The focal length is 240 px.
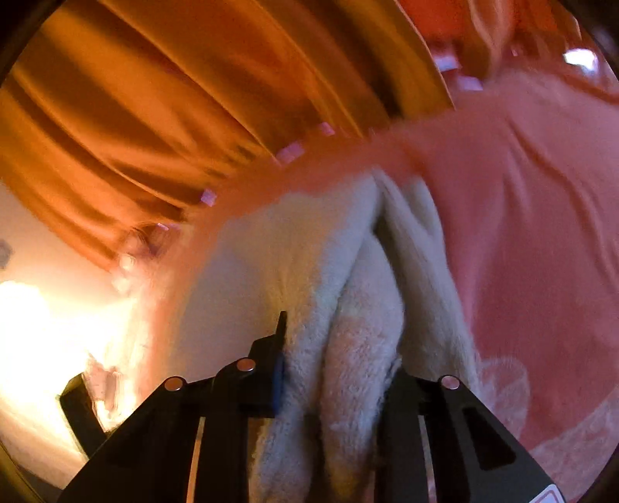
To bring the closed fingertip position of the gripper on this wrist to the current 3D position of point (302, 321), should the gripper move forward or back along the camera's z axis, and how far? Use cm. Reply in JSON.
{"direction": "back", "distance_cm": 4.0}

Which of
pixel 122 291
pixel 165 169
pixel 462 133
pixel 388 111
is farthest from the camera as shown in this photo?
pixel 122 291

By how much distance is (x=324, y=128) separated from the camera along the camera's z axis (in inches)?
15.58

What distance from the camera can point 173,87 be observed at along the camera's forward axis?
28.9 centimetres

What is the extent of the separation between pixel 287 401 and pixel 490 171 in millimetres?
240

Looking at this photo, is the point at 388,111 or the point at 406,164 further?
the point at 388,111

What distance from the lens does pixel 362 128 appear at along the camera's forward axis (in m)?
0.331

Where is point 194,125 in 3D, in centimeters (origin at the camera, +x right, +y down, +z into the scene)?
(-22.2, -25.2, 36.5)

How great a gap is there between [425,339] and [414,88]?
0.335m

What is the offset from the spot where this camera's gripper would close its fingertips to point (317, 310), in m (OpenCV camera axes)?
(0.002, -0.016, -0.037)

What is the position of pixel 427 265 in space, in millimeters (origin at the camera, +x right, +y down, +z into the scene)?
(61, 4, 115)

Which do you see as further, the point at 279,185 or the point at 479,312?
the point at 279,185

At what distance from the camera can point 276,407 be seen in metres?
0.062

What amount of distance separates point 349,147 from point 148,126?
394 millimetres

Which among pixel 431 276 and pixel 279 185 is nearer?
pixel 431 276

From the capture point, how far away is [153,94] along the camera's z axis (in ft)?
0.942

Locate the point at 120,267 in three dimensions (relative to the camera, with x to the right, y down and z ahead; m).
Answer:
(-0.587, 0.032, 0.563)

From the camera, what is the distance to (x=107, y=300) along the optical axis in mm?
580

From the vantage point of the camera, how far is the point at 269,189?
390 millimetres

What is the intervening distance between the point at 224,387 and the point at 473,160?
26.4cm

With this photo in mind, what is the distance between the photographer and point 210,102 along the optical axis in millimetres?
334

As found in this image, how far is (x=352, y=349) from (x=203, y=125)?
0.462m

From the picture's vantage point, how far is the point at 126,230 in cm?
52.5

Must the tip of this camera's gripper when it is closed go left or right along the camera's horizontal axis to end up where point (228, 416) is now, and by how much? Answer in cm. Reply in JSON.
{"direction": "left", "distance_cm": 2.4}

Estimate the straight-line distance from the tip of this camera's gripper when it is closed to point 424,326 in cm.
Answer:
6.0

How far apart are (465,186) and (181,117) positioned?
1.529ft

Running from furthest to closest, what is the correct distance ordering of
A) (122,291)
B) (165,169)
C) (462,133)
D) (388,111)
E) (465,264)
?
1. (122,291)
2. (165,169)
3. (388,111)
4. (462,133)
5. (465,264)
